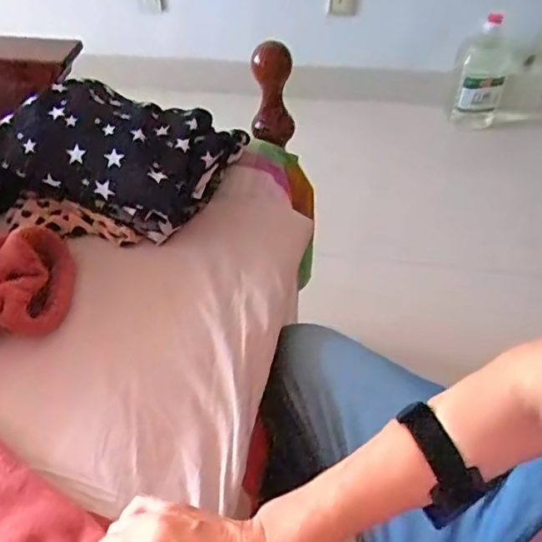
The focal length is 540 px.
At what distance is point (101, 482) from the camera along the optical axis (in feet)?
1.592

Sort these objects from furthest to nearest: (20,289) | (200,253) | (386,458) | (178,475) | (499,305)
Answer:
1. (499,305)
2. (200,253)
3. (20,289)
4. (178,475)
5. (386,458)

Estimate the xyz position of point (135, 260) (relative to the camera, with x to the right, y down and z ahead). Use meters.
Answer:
(-0.161, -0.013, 0.638)

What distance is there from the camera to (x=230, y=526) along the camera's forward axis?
367 millimetres

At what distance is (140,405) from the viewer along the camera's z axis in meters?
0.536

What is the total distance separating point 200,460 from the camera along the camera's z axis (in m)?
0.499

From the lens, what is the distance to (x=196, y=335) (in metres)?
0.588

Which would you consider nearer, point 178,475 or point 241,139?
point 178,475

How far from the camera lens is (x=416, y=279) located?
1.525 metres

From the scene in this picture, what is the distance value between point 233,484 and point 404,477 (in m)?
0.194

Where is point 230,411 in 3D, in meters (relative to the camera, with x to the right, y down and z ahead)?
(-0.041, 0.139, 0.534)

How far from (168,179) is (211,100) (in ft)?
3.830

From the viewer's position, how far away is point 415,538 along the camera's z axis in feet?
1.537

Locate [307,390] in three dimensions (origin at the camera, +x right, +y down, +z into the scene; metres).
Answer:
(0.040, 0.130, 0.589)

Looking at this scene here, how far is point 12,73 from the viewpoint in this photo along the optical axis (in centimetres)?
79.3

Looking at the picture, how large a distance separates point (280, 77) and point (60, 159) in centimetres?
30.2

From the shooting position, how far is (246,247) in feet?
2.228

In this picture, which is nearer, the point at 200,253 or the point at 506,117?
the point at 200,253

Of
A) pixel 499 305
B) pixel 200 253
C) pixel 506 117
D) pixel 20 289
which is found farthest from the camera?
pixel 499 305

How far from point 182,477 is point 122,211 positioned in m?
0.310

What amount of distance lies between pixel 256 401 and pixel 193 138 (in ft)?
1.057

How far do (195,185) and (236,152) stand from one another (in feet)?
0.332

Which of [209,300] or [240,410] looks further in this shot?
[209,300]
